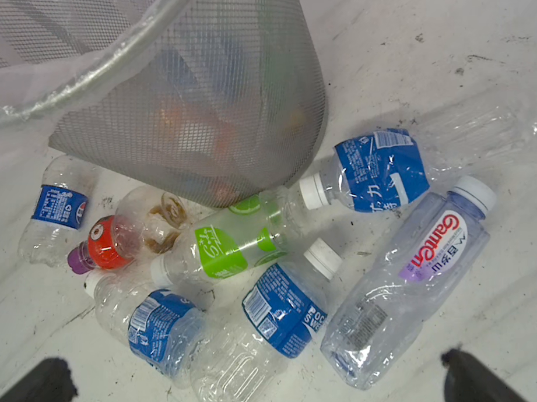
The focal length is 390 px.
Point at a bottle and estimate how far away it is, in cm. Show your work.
Pixel: (435, 247)
Edge pixels: (338, 373), (483, 183)
Size in pixels = √((483 − 338)² + (373 − 183)²) = 239 px
Actual size ≈ 18.3 cm
Depth = focal length × actual size / size in pixels = 390 × 18.3 / 239 = 29.9 cm
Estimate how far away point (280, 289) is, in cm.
33.1
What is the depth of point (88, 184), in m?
0.53
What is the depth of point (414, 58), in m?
0.42
